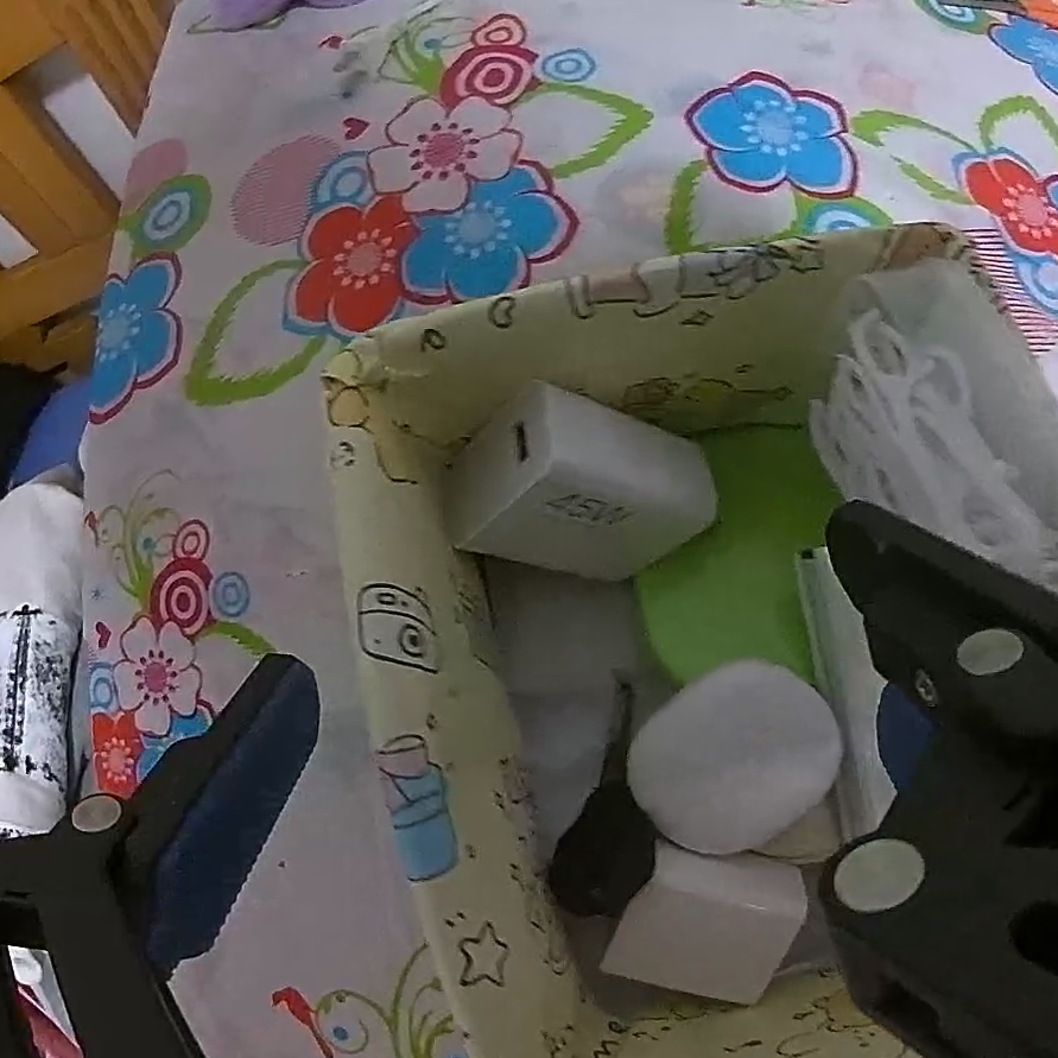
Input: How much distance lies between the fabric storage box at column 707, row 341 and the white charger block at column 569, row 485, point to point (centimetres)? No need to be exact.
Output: Roughly 5 centimetres.
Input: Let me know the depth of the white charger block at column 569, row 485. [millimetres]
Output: Approximately 169 millimetres.
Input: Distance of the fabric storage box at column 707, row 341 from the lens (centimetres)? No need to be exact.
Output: It's 18 centimetres away.
